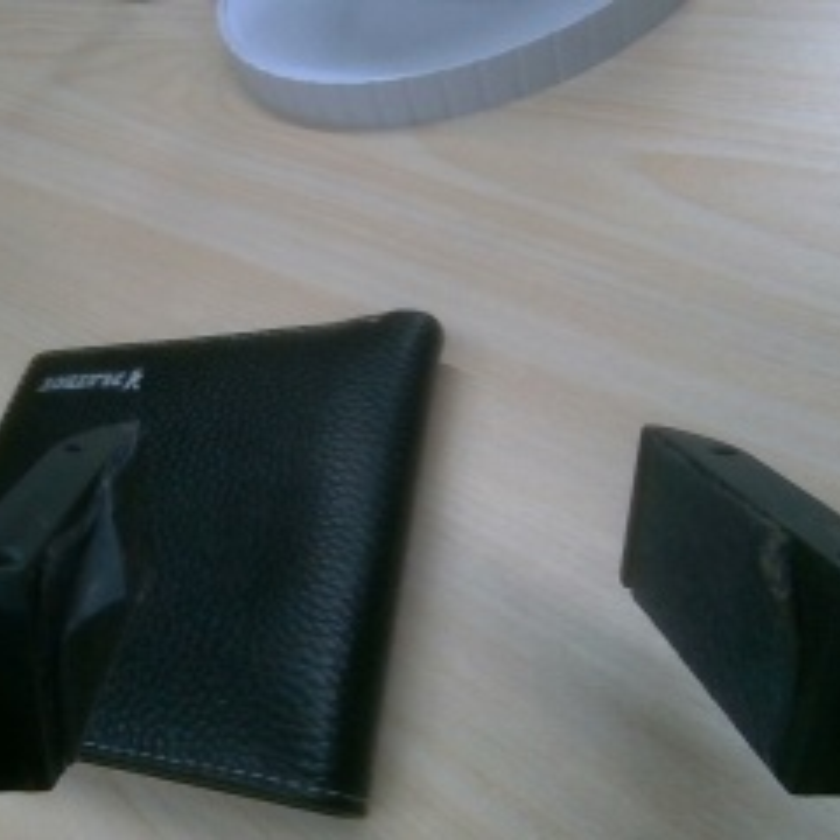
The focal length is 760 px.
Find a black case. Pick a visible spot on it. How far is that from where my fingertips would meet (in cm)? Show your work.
Where the fingertips would meet: pixel (377, 464), depth ≈ 11.2 cm
Black case: pixel (278, 411), depth ≈ 16.1 cm
Ahead = object depth − fingertip depth = 16.1 − 11.2 = 4.9 cm
Right of the fingertips ≈ -1.7 cm
Down from the fingertips ≈ -0.8 cm
Total distance = √(ahead² + right² + down²) = √(4.9² + (-1.7)² + (-0.8)²) = 5.2 cm
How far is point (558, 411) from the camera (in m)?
0.16
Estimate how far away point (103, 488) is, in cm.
8.0
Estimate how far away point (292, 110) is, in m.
0.24
